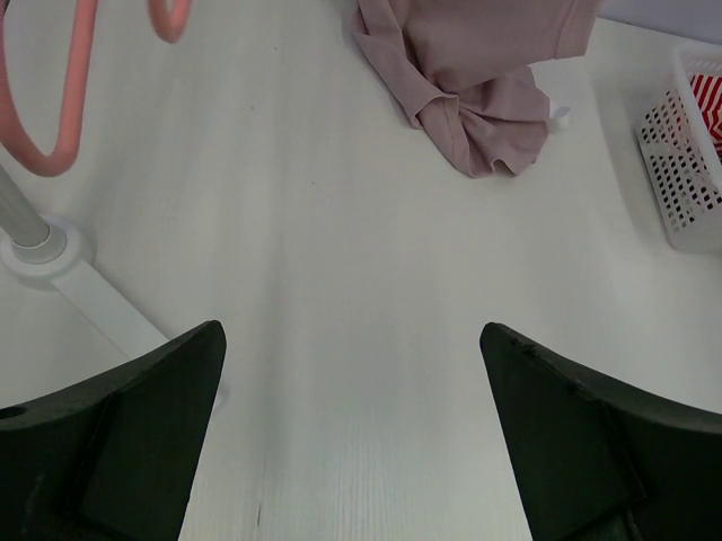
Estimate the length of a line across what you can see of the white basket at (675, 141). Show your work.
Physical size ≈ 23.6 cm
Edge pixels: (678, 46), (678, 248)
Size in the image = 248 - 46 = 202 px
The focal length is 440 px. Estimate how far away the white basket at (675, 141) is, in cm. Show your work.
Distance from the camera = focal length × physical size / size in the image = 440 × 23.6 / 202 = 51.4 cm
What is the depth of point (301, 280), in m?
0.408
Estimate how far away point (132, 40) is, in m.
0.462
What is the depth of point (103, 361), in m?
0.343
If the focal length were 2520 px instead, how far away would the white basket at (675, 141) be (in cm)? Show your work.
Distance from the camera = focal length × physical size / size in the image = 2520 × 23.6 / 202 = 294.4 cm
